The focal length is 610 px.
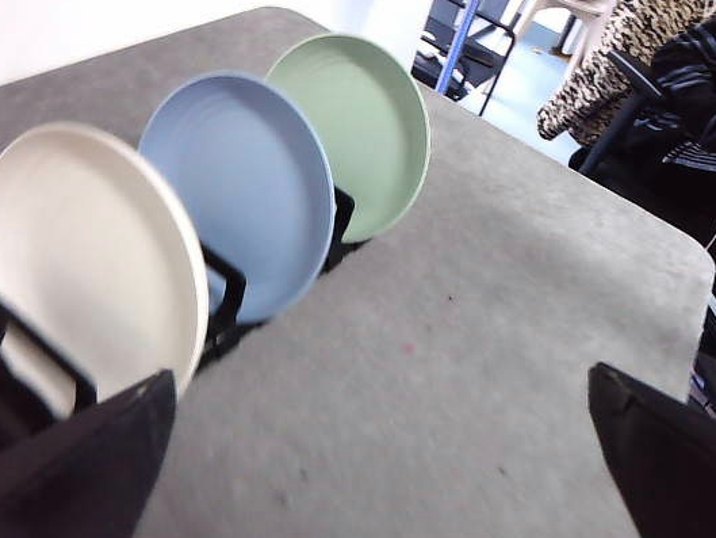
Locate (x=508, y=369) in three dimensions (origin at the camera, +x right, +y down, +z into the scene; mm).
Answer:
(148, 98, 599)

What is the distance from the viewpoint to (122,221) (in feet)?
1.454

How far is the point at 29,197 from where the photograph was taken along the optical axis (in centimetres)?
46.8

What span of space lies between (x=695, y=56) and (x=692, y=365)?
93.6cm

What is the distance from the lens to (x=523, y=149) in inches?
35.86

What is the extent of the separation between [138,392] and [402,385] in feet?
1.538

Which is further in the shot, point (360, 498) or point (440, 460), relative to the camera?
point (440, 460)

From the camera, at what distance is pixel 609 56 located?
1.452 m

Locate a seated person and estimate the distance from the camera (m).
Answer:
[699,58], 1.305 m

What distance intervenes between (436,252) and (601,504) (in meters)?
0.605

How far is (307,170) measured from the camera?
48.8 centimetres

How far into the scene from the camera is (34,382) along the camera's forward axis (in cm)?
45.9

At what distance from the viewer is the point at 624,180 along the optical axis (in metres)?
1.538

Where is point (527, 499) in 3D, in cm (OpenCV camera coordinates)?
(13.9, 18.9, 50.4)

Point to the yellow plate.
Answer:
[77, 255]

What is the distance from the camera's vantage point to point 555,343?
63.8cm

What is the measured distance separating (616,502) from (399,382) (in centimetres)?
46.9

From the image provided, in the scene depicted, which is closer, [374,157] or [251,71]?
[374,157]
